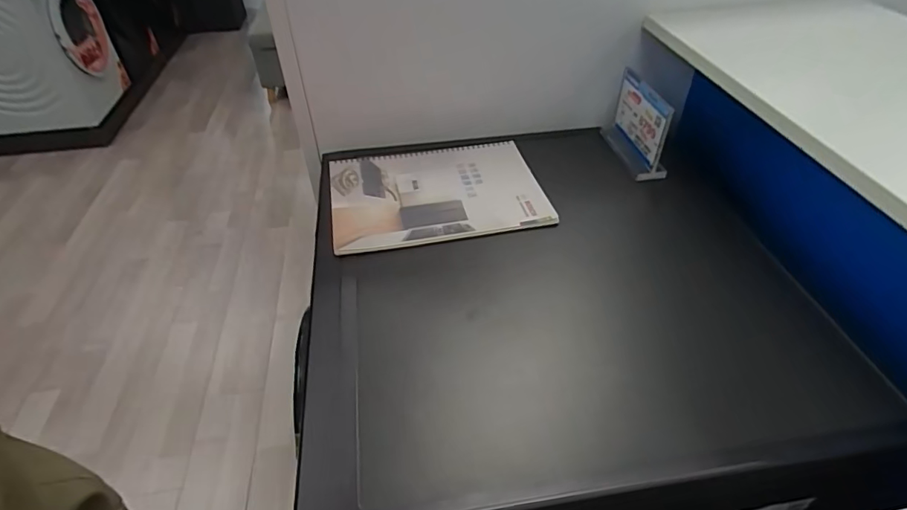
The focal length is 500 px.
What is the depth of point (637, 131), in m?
0.730
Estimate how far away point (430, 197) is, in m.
0.710
